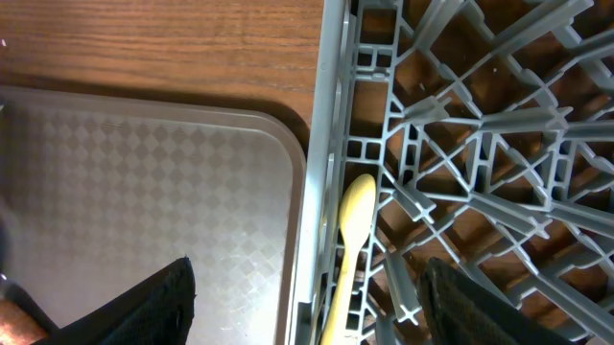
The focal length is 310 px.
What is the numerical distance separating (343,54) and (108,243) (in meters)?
0.270

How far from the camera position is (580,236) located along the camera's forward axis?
0.208 meters

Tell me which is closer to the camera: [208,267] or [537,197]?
[537,197]

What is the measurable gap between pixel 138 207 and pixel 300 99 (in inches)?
6.86

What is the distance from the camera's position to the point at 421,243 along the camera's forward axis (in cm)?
22.4

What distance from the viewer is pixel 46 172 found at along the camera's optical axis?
291mm

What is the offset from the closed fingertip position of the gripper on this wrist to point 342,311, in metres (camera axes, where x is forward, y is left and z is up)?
(0.134, -0.028, -0.069)

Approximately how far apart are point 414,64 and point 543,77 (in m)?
0.088

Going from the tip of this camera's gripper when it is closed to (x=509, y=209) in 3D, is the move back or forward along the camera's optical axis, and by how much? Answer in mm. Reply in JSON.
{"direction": "forward", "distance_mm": 72}

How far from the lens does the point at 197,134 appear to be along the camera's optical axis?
0.868 feet

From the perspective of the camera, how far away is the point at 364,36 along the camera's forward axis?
0.232 metres

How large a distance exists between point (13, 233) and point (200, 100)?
234mm

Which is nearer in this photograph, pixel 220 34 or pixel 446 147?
pixel 446 147

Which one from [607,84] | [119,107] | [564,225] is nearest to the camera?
[607,84]

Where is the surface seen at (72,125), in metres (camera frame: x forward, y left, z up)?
(0.283, 0.212, 0.042)

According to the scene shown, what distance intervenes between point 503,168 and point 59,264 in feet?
1.296

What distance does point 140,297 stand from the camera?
7.3 cm

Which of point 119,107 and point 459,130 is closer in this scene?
point 459,130

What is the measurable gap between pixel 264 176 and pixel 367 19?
0.145 meters

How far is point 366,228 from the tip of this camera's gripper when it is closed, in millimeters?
130

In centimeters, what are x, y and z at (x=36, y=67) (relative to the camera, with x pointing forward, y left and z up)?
(28.6, 24.8, 9.6)

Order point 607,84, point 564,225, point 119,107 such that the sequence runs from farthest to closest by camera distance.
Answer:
point 119,107 > point 564,225 > point 607,84

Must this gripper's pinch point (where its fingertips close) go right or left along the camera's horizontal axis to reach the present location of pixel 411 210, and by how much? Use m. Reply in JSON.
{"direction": "right", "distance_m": 0.065}

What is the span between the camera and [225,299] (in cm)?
27.3

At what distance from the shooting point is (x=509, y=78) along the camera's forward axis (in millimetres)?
218

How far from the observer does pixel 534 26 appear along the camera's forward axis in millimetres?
162

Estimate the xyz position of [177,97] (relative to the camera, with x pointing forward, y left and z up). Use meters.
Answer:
(0.266, 0.108, 0.063)
